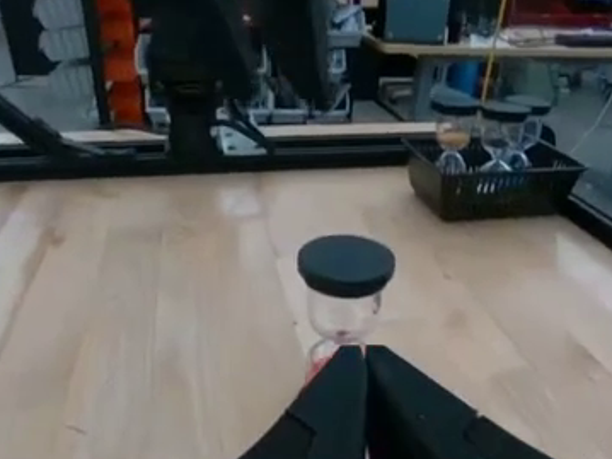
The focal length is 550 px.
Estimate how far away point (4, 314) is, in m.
0.382
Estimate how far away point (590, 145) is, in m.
3.447
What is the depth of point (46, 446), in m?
0.282
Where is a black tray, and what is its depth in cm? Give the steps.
Location: (473, 195)
Opposite edges: (409, 180), (573, 182)
Size in pixels = √((573 - 409)² + (182 - 180)²) = 164 px
Real size ≈ 15.9 cm
Depth = focal length × real size / size in pixels = 550 × 15.9 / 164 = 53.3 cm
